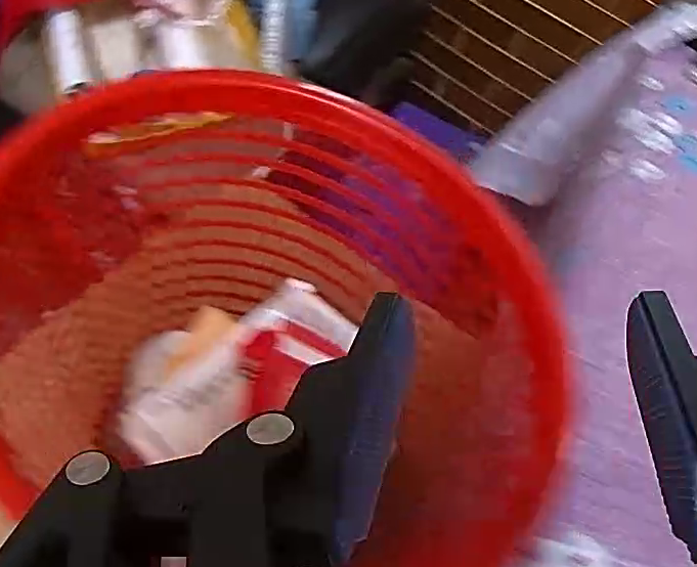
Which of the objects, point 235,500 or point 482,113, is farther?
point 482,113

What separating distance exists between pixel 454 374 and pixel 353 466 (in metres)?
0.150

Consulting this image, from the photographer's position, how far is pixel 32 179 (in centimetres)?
19.2

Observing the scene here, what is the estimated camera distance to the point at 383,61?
37.61 inches

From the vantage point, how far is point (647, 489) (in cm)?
20.4

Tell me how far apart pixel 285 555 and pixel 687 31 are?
54.3 cm

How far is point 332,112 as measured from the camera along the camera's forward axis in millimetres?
241

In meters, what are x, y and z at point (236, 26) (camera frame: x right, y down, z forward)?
(-0.141, -0.287, 0.684)

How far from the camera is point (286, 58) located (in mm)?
742

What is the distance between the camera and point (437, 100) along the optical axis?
1.117m

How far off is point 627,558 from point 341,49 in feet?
2.534

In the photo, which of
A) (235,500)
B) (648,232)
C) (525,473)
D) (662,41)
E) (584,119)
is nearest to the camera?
(235,500)

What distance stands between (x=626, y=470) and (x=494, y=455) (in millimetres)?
57

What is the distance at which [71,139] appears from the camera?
0.664 ft

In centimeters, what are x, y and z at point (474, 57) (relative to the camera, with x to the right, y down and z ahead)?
(21.0, -38.8, 102.0)

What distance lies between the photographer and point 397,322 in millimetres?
112

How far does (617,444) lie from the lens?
21.5 cm

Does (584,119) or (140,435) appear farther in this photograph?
(584,119)

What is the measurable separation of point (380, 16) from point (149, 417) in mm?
774

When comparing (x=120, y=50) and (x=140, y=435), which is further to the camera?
(x=120, y=50)

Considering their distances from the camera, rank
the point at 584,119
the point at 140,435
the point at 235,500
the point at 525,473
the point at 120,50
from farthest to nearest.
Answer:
the point at 120,50
the point at 584,119
the point at 140,435
the point at 525,473
the point at 235,500

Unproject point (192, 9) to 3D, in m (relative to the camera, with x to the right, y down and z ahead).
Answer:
(-0.190, -0.293, 0.654)

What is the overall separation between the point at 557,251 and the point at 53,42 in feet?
1.853
